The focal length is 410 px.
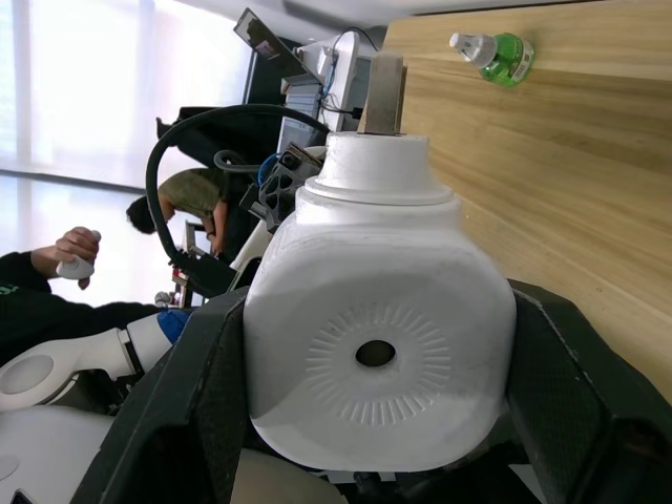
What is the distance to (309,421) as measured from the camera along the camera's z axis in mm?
88

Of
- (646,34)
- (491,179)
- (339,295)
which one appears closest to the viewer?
(339,295)

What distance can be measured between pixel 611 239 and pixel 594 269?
0.024m

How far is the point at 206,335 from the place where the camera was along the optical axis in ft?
0.236

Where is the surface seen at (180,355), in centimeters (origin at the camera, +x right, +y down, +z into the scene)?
(-2.6, 1.6, 6.7)

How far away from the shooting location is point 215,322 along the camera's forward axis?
0.247ft

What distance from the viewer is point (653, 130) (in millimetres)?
274

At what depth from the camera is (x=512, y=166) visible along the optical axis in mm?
385

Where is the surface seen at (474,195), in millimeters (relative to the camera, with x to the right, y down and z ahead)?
(141, -61, 429)

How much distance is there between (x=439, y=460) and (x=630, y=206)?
0.274 m

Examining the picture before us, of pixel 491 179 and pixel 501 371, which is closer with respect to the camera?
pixel 501 371

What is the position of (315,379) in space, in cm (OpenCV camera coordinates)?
(-0.5, 2.6, 8.4)

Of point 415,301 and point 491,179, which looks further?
point 491,179

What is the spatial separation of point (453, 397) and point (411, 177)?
0.154 ft

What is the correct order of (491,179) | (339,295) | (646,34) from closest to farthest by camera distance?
(339,295) → (646,34) → (491,179)

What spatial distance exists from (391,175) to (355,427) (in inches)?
2.13

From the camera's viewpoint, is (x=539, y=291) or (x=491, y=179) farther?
(x=491, y=179)

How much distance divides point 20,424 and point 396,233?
0.338 m

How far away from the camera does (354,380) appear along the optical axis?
8.5 centimetres

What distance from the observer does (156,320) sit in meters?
0.385

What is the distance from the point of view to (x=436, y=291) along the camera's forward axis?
3.05 inches

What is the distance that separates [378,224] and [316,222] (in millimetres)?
13

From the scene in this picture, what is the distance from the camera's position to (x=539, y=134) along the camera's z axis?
1.182 feet
